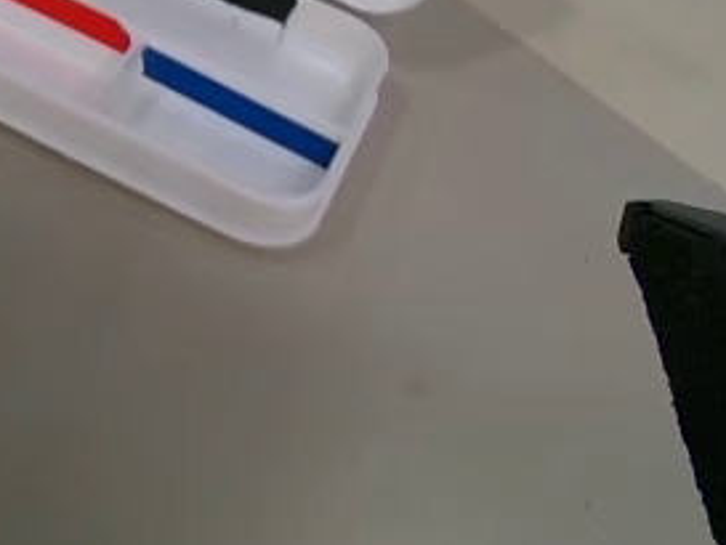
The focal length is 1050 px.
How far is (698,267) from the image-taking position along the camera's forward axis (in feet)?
0.31

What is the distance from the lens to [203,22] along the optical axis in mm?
292

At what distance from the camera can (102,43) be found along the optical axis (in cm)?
27.3

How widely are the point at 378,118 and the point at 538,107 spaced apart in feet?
0.19

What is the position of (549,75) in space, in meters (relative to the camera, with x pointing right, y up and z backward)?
(0.060, 0.065, -0.352)

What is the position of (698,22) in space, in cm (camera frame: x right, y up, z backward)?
(12.2, 9.3, -40.1)

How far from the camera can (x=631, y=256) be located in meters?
0.11

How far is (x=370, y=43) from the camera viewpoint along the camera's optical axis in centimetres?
30.2

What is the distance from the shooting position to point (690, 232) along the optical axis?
0.10 m

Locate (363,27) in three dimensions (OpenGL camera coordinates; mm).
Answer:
(0, 71, -303)

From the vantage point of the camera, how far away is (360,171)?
28.9 centimetres

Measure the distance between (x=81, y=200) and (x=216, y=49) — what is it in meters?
0.07

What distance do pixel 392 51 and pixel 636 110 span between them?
8.2cm

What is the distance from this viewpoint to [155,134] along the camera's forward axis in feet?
0.85

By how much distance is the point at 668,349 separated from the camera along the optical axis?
102mm
